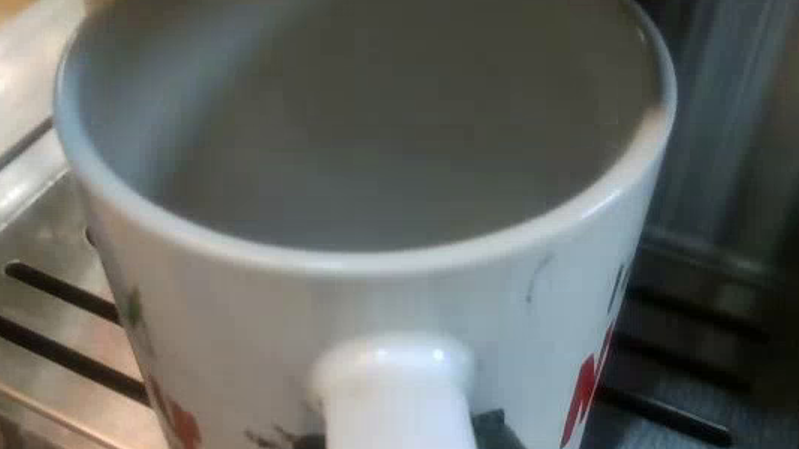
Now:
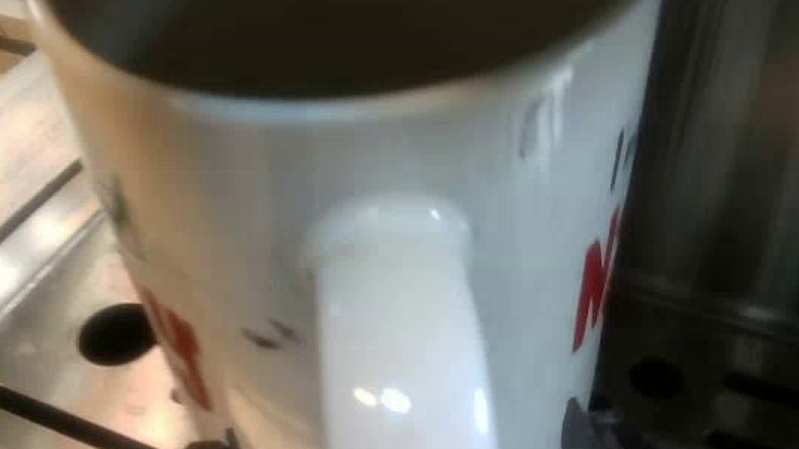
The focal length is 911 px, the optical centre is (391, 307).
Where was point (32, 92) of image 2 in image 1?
[57, 19]
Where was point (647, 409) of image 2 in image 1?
hidden
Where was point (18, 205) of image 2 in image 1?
[42, 116]
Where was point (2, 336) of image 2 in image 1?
[24, 223]
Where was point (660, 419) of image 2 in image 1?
hidden
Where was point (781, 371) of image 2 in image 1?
[679, 287]
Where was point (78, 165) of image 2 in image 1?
hidden
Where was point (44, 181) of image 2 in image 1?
hidden
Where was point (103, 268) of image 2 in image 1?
hidden
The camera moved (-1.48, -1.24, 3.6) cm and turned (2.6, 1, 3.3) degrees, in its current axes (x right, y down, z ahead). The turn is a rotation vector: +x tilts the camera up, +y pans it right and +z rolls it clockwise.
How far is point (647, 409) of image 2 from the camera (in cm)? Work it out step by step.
Same point in image 1: hidden, so can't triangulate
Estimated depth ≈ 19.1 cm
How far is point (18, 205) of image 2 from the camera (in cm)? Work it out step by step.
Same point in image 1: (42, 116)
Lens distortion: small
Corrected for the turn = (42, 116) rotated by (-2.6, -1, -3.3) degrees = (17, 178)
Disparity in y = 178 − 205 = -27 px
Pixels from centre = 178 − 307 = -129 px
Depth = (focal length × move down − pixels from centre × move ahead) ÷ disparity = (911 × (-1.24) − (-129) × 3.6) ÷ (-27) = (-1129.64 − (-464.4)) ÷ (-27) = -665.24 ÷ (-27) = 24.6 cm
